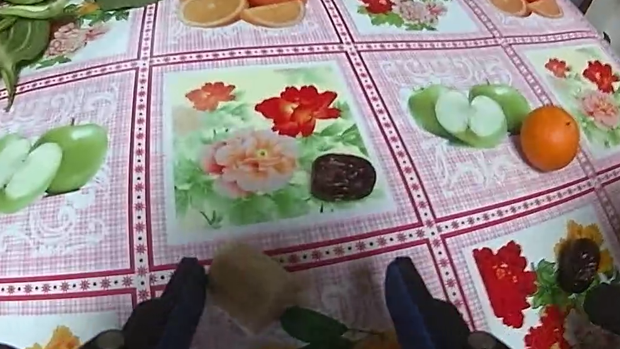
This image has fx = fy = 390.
To grasp the brown kiwi near (250, 289), the gripper must open about 1.2 inches.
The brown kiwi near (250, 289) sits 4.8 inches from the camera.
